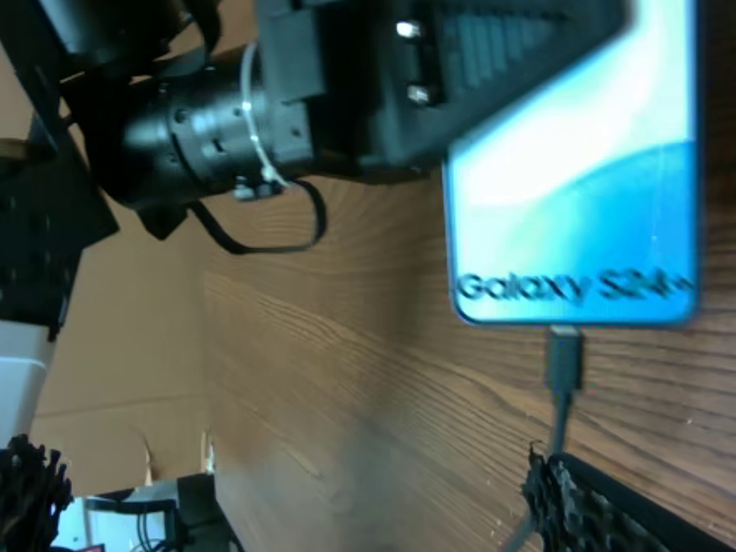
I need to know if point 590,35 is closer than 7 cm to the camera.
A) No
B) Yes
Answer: A) No
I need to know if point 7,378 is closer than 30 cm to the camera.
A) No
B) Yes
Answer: B) Yes
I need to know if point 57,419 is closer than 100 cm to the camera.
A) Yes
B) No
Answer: A) Yes
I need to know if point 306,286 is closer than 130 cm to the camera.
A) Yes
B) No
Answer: A) Yes
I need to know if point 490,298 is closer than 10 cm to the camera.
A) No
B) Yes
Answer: A) No
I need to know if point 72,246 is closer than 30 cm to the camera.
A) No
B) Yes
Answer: B) Yes
